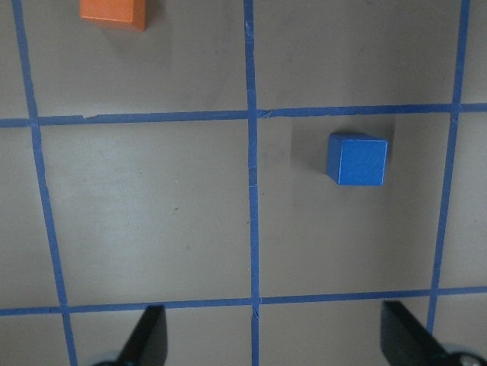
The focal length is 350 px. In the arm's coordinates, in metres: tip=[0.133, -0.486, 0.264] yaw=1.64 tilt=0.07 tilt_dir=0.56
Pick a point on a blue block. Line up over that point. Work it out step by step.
Blue block: at (355, 163)
Where the gripper would land: (247, 192)
Offset right in the image ≈ 0.113 m
Offset up in the image ≈ 0.037 m
Image right, in the arm's axes = (cos(yaw), sin(yaw)) = (cos(1.64), sin(1.64)) = (-0.069, 0.998)
Image up, in the arm's axes = (-sin(yaw), cos(yaw)) = (-0.998, -0.069)
Move = offset right × image right + offset up × image up = 0.113 × (-0.069, 0.998) + 0.037 × (-0.998, -0.069) = (-0.045, 0.110) m
New position = tip + move = (0.133, -0.486) + (-0.045, 0.110) = (0.088, -0.376) m
Length of the move = √((-0.045)² + 0.110²) = 0.119 m
Lined up already (within 0.02 m)? 0.119 ≥ 0.02, so no
